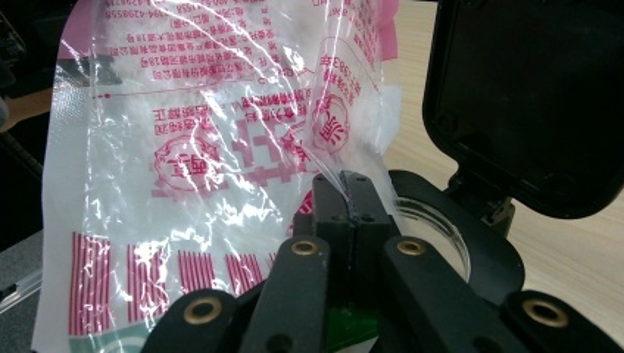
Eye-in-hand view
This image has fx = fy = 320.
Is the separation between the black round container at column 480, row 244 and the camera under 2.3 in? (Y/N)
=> N
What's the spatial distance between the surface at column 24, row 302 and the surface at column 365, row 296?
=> 58.1 in
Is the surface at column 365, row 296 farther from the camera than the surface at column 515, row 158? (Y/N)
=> N
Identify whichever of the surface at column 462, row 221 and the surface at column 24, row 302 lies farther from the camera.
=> the surface at column 24, row 302
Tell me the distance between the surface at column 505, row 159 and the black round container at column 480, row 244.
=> 1.3 in
